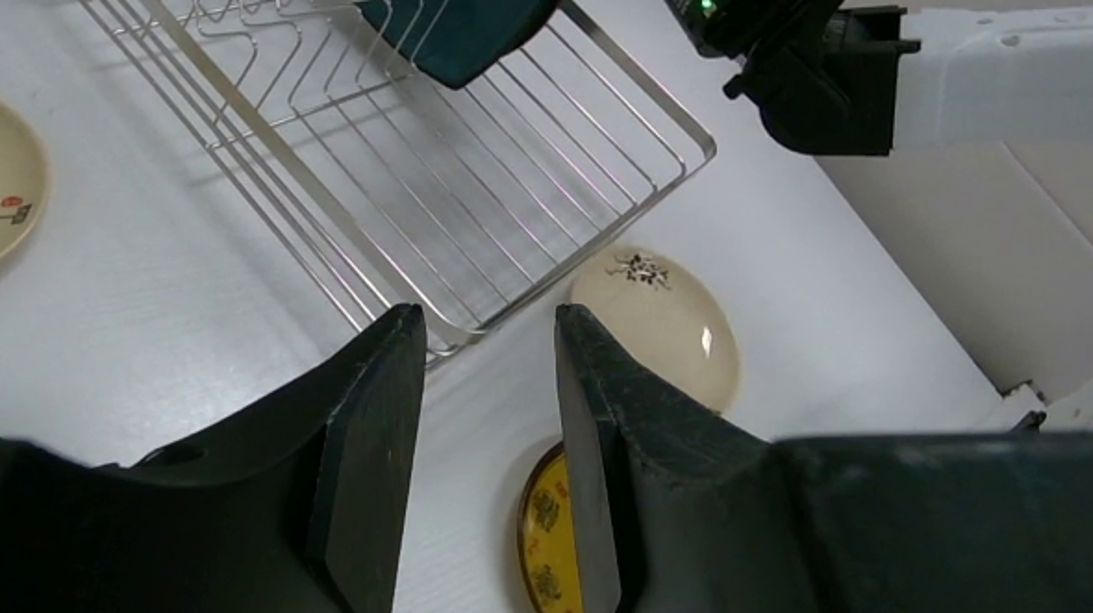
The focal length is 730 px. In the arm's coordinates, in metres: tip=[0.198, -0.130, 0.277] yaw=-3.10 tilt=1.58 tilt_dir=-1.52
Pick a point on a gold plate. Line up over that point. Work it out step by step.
Gold plate: pixel (543, 513)
Where the gripper would land: (256, 607)
Error right in the image ~ 0.151 m
Error up in the image ~ 0.064 m
Image right, in the arm's axes = (cos(yaw), sin(yaw)) = (cos(-3.10), sin(-3.10)) = (-0.999, -0.042)
Image up, in the arm's axes = (-sin(yaw), cos(yaw)) = (0.042, -0.999)
Move = error right * image right + error up * image up = 0.151 * (-0.999, -0.042) + 0.064 * (0.042, -0.999) = (-0.148, -0.070) m
New position = tip + move = (0.198, -0.130) + (-0.148, -0.070) = (0.050, -0.200) m
Distance to move = sqrt((-0.148)**2 + (-0.070)**2) = 0.164 m
Lined up before moving (within 0.02 m)? 0.164 >= 0.02, so no
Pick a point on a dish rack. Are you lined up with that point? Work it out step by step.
Dish rack: pixel (454, 202)
Where the gripper would land: (256, 607)
Error right in the image ~ 0.084 m
Error up in the image ~ 0.291 m
Image right, in the arm's axes = (cos(yaw), sin(yaw)) = (cos(-3.10), sin(-3.10)) = (-0.999, -0.042)
Image up, in the arm's axes = (-sin(yaw), cos(yaw)) = (0.042, -0.999)
Move = error right * image right + error up * image up = 0.084 * (-0.999, -0.042) + 0.291 * (0.042, -0.999) = (-0.072, -0.294) m
New position = tip + move = (0.198, -0.130) + (-0.072, -0.294) = (0.126, -0.424) m
Distance to move = sqrt((-0.072)**2 + (-0.294)**2) = 0.303 m
Lined up (within 0.02 m)? 0.303 >= 0.02, so no
